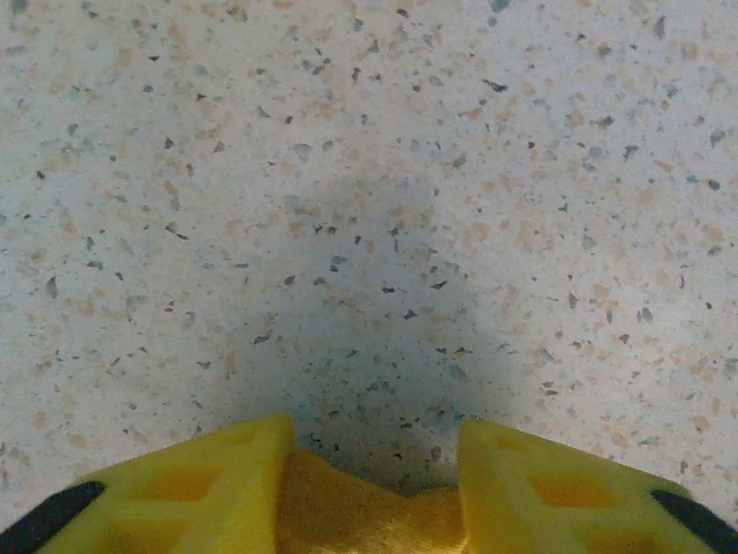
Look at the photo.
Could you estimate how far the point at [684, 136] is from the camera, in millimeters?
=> 94
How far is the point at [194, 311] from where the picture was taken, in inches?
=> 3.7
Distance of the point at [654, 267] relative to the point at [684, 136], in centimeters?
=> 2.8
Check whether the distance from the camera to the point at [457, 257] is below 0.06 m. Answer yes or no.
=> No.
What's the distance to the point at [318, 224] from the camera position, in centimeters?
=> 9.4
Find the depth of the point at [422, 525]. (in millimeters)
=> 89
